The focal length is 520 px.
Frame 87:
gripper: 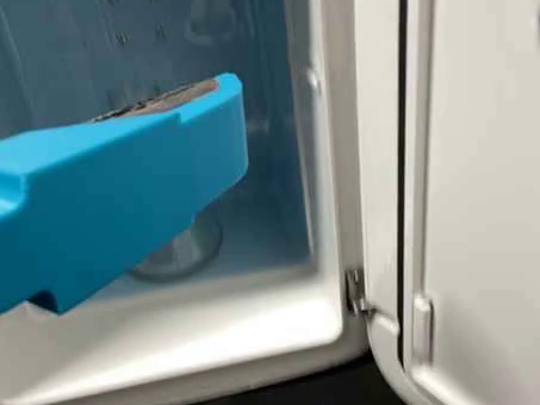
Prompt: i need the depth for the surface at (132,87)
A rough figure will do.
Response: 46 cm, roughly.

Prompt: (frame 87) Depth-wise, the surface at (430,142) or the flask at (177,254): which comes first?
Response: The surface at (430,142) is closer.

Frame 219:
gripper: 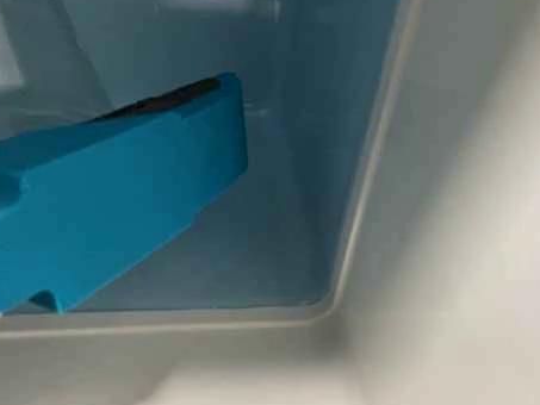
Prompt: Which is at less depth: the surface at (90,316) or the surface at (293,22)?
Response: That would be the surface at (90,316).

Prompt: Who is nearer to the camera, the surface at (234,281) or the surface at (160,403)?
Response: I'd say the surface at (160,403).

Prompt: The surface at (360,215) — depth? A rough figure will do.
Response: I'd say 15 cm.

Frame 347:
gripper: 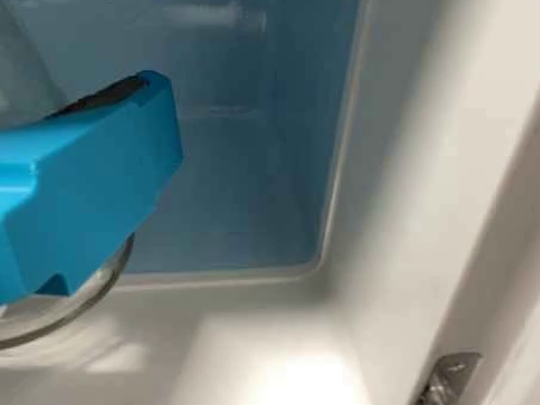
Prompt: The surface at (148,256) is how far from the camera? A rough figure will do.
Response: It's about 22 cm away.

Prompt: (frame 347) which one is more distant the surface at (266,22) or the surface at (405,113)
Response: The surface at (266,22) is further.

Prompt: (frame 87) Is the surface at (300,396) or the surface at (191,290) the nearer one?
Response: The surface at (300,396) is closest.

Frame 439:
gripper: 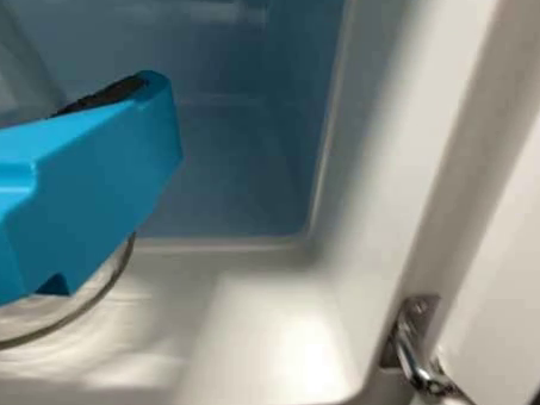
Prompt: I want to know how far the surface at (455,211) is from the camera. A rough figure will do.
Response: Somewhere near 13 cm.

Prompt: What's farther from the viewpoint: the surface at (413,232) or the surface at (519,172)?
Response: My answer is the surface at (413,232).

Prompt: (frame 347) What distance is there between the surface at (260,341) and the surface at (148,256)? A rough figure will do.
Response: About 6 cm.

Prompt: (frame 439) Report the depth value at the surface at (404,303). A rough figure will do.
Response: The depth is 15 cm.

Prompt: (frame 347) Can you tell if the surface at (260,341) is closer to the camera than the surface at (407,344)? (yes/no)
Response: no

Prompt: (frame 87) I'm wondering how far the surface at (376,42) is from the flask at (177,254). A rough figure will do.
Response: roughly 27 cm

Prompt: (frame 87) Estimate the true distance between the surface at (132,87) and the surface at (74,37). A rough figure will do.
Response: Roughly 6 cm in a straight line.

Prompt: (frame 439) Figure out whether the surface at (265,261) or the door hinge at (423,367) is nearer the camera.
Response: The door hinge at (423,367) sits closer.

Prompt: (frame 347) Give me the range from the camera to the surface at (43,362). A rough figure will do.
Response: 18 cm from the camera.

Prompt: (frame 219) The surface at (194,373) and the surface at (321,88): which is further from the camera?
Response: The surface at (321,88), I'd say.

